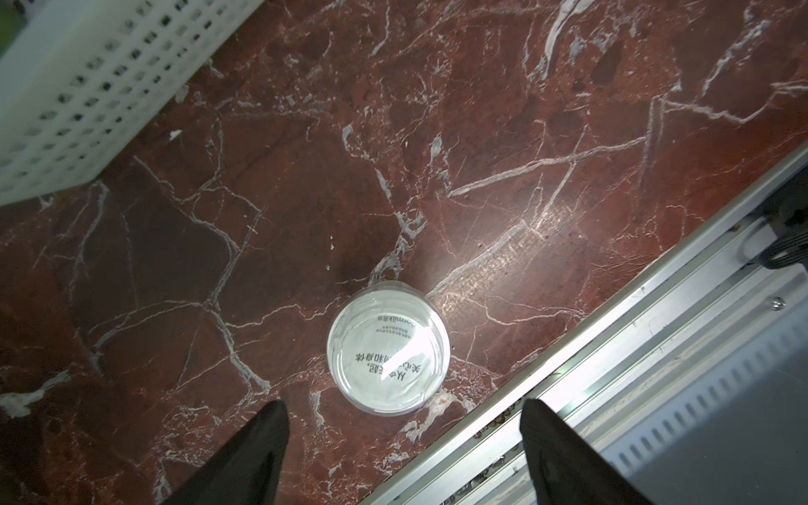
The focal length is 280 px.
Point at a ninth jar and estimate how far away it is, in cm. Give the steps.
Pixel: (389, 350)
Edges: (344, 305), (432, 395)
Size in pixels = √((432 - 344)² + (395 - 305)²) = 126 px
True size ≈ 7.2 cm
Distance = focal length · true size / size in pixels = 280 · 7.2 / 126 = 16.0 cm
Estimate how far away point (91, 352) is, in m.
0.224
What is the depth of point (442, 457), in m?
0.241
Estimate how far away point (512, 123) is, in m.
0.200
